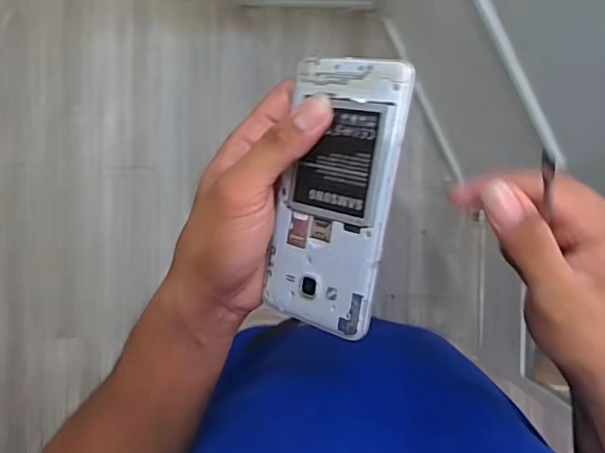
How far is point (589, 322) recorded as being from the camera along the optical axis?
0.26m

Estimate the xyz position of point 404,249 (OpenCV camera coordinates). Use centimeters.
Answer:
(27.3, 6.1, 143.5)

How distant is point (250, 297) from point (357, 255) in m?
0.08

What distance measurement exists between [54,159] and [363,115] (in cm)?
134.1

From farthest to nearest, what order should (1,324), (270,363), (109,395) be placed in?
1. (1,324)
2. (270,363)
3. (109,395)

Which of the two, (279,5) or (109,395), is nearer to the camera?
(109,395)

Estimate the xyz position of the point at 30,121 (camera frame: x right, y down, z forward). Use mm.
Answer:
(-723, -278, 1421)

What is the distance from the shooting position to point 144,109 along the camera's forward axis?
1.44 m

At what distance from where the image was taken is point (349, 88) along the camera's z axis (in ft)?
0.91

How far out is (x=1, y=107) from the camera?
1.41 m

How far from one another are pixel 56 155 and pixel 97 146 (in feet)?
0.36

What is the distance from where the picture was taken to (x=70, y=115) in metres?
1.42

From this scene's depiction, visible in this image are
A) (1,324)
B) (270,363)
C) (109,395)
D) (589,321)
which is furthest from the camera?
(1,324)

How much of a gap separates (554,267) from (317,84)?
0.15 metres

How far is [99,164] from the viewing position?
142.3 cm

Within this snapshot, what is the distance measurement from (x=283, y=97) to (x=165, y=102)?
4.004 ft

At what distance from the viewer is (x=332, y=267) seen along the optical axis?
28.4 centimetres

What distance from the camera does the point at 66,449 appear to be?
13.96 inches

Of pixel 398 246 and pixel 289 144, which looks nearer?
pixel 289 144

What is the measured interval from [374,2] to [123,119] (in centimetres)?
72.4

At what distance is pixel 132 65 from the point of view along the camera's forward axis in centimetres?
142.1

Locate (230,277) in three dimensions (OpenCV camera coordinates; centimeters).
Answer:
(-3.9, 2.8, 28.9)

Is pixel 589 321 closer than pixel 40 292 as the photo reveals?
Yes
